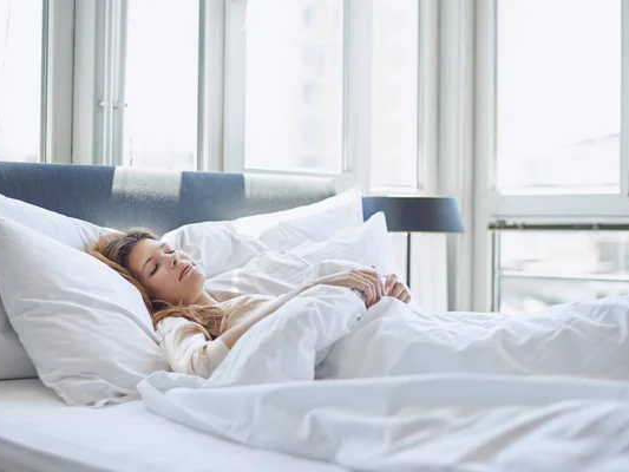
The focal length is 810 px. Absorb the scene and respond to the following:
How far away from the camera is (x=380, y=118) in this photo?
3912 mm

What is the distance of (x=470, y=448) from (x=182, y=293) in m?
1.07

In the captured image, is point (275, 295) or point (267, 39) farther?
point (267, 39)

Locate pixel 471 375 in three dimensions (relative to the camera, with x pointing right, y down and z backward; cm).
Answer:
(25, 22, -127)

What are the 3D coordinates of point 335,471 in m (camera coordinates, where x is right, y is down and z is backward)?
(0.03, 0.33, -1.13)

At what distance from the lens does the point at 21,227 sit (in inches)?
72.7

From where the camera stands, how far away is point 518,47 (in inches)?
156

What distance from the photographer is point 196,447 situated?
1257 mm

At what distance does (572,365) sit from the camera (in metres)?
1.37

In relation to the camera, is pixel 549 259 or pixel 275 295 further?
pixel 549 259

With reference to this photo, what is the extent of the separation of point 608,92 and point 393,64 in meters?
1.01

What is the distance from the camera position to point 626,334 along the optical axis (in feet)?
4.49

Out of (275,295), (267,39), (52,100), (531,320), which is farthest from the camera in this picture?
(267,39)

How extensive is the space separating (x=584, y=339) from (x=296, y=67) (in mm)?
2374

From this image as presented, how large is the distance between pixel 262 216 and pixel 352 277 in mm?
941

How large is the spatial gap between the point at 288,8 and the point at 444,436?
2.67m

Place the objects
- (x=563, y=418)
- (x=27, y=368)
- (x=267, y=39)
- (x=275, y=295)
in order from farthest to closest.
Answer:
(x=267, y=39) > (x=275, y=295) > (x=27, y=368) > (x=563, y=418)

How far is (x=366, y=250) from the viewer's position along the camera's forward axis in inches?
98.1

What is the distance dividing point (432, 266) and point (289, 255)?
1699mm

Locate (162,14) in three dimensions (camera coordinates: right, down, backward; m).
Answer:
(-0.56, -0.82, -3.00)

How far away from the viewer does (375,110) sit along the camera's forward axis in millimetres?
3883

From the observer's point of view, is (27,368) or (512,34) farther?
(512,34)

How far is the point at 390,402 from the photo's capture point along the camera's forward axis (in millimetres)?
1246
